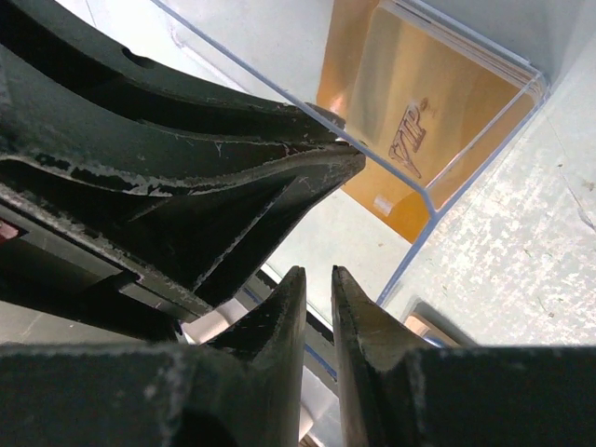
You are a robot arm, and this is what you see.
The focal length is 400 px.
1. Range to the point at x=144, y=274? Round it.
4 inches
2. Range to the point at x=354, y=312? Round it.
4 inches
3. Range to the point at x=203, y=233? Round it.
5 inches
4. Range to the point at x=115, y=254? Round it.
3 inches
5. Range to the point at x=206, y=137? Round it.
4 inches
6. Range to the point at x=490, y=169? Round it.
5 inches
